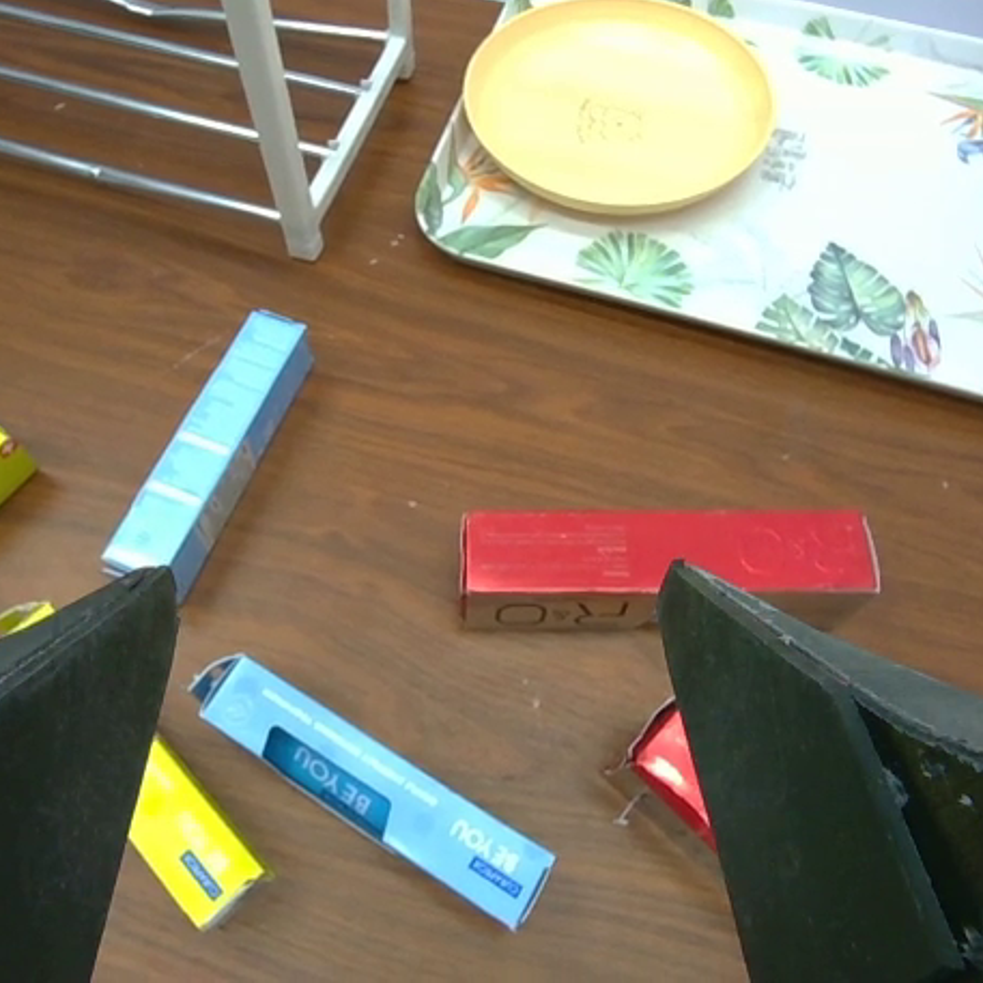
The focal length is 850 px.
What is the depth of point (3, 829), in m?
0.089
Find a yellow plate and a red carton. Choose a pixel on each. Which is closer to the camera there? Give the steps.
Yellow plate: pixel (618, 106), depth: about 56.5 cm
Red carton: pixel (538, 573), depth: about 38.3 cm
Comparison: 38.3 < 56.5
Closer: red carton
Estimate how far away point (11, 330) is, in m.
0.503
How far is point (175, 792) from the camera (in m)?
0.352
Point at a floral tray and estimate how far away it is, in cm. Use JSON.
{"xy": [906, 235], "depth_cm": 52.1}
